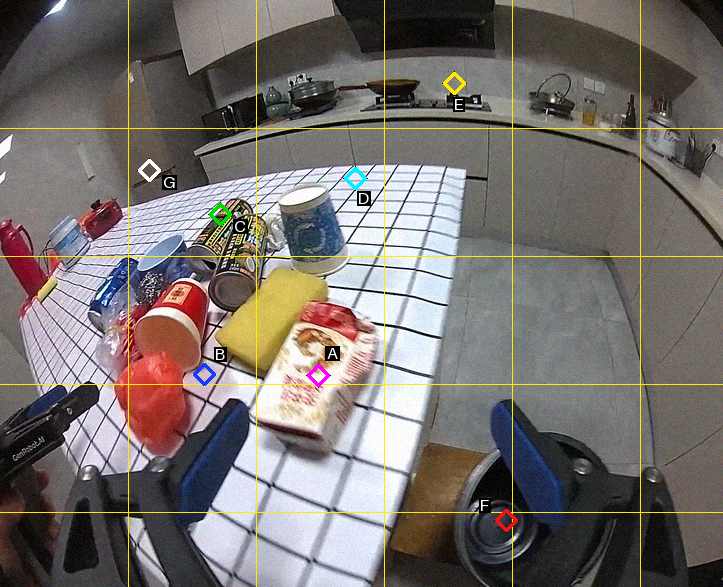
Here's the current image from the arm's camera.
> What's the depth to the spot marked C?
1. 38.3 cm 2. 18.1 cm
1
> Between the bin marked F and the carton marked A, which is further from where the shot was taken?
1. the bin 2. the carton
1
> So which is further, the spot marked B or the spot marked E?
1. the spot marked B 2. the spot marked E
2
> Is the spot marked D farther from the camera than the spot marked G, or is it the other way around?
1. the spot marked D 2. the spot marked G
2
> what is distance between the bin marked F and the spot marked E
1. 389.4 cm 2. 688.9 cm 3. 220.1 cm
3
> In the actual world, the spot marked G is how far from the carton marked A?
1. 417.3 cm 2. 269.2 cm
2
